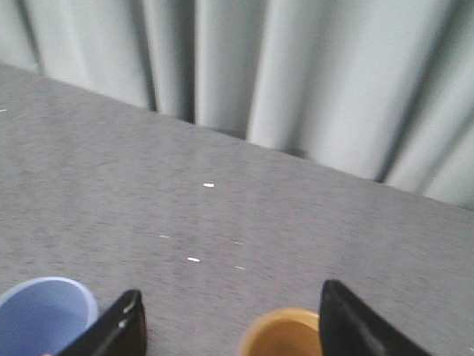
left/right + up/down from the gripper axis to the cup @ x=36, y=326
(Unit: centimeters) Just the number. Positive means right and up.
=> -16.3, -15.5
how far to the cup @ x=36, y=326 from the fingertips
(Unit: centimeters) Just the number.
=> 30.3
